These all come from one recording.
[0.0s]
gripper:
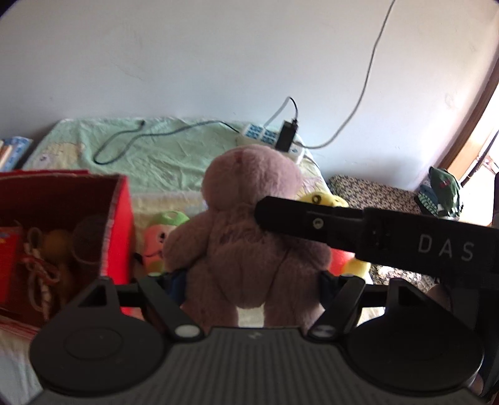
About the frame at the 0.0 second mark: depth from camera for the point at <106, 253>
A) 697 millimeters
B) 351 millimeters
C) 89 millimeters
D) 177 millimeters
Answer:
D
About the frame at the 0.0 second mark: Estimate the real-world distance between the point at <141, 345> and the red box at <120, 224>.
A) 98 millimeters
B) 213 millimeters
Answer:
B
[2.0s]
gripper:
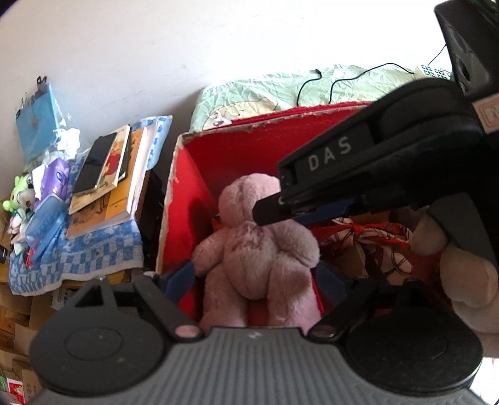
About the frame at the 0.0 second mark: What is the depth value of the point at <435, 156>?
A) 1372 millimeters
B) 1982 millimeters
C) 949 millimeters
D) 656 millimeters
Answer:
C
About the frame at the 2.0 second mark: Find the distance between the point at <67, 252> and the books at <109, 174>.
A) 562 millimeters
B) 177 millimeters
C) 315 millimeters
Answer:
B
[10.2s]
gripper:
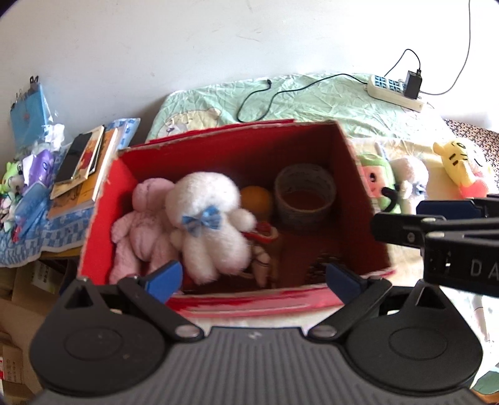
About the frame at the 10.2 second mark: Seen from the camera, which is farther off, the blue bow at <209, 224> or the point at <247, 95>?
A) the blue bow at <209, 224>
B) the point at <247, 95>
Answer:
B
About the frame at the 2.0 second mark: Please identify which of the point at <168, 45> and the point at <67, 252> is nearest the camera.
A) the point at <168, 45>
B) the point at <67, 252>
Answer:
B
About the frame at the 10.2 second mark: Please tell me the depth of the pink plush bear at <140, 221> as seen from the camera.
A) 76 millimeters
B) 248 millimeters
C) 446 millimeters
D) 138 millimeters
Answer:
B
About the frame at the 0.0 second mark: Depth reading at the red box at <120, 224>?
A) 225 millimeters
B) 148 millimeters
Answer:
A
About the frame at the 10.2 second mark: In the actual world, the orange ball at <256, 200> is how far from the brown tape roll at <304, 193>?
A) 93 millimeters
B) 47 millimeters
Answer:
A
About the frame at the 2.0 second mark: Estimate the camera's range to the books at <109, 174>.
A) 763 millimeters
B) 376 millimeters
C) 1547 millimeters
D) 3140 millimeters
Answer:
B
